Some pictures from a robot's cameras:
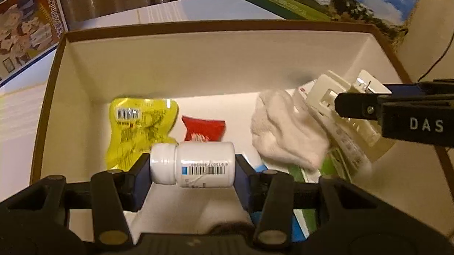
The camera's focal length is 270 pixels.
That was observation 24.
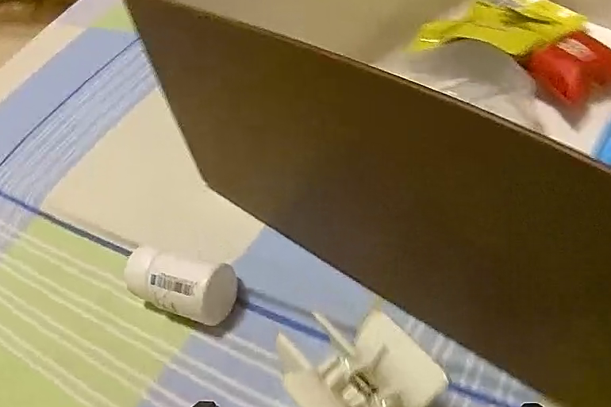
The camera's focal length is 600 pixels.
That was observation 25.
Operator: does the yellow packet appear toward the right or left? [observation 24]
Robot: left
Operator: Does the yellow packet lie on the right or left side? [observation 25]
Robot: right
